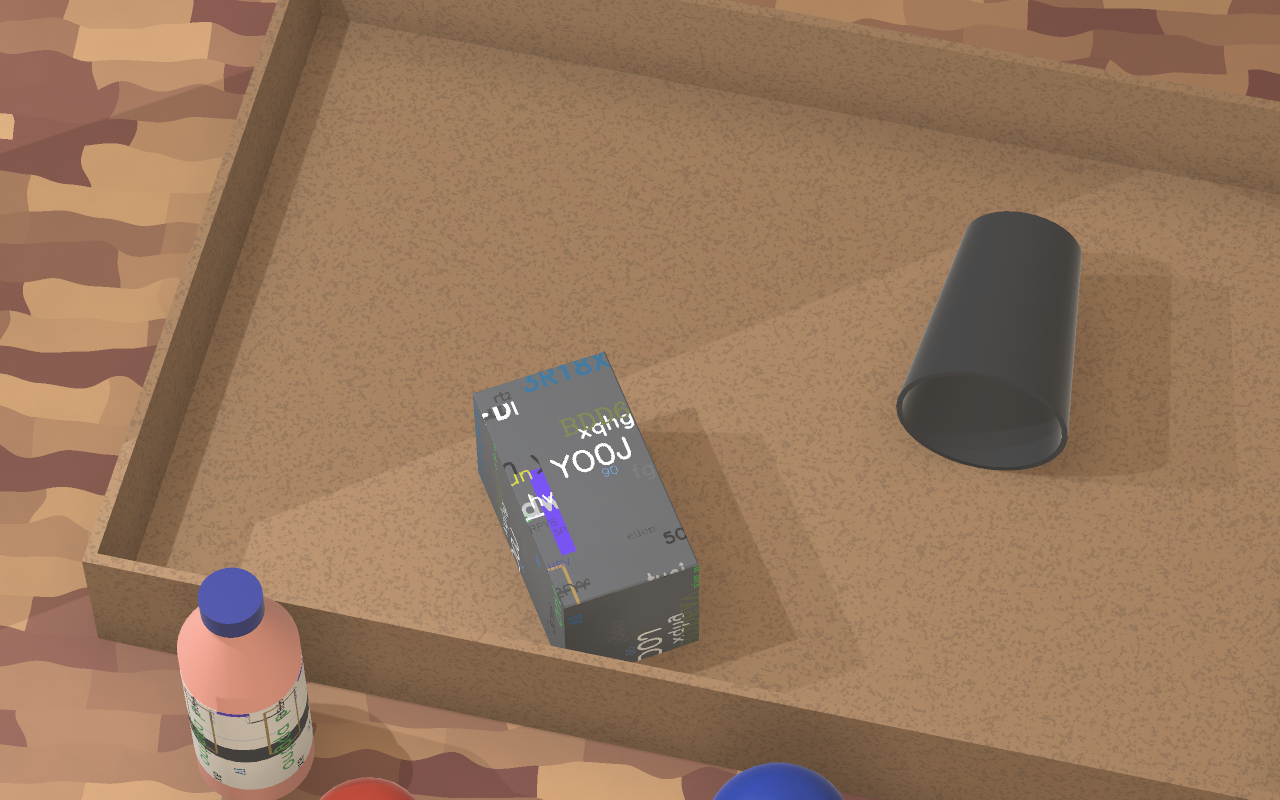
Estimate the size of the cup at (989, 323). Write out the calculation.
True size ≈ 12.9 cm
Opposite edges: (978, 467), (998, 212)
Size in pixels = √((998 - 978)² + (467 - 212)²) = 256 px
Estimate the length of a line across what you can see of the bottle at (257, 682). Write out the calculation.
True size ≈ 5.6 cm
Opposite edges: (185, 694), (304, 675)
Size in pixels = √((304 - 185)² + (694 - 675)²) = 121 px
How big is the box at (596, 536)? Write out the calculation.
True size ≈ 15.0 cm
Opposite edges: (529, 375), (646, 657)
Size in pixels = √((646 - 529)² + (657 - 375)²) = 305 px
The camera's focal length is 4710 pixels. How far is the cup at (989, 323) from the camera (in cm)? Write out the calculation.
Depth = focal length × true size / size in pixels = 4710 × 12.9 / 256 = 237.3 cm
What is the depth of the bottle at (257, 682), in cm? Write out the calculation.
Depth = focal length × true size / size in pixels = 4710 × 5.6 / 121 = 218.0 cm
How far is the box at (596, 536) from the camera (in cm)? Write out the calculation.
Depth = focal length × true size / size in pixels = 4710 × 15.0 / 305 = 231.6 cm
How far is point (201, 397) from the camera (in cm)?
240.1
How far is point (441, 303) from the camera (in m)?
2.43
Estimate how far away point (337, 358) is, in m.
2.41
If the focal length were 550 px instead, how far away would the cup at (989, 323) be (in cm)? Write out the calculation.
Depth = focal length × true size / size in pixels = 550 × 12.9 / 256 = 27.7 cm
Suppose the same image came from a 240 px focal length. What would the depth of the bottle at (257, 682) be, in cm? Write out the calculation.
Depth = focal length × true size / size in pixels = 240 × 5.6 / 121 = 11.1 cm
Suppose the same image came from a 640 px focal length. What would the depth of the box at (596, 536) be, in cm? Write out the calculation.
Depth = focal length × true size / size in pixels = 640 × 15.0 / 305 = 31.5 cm
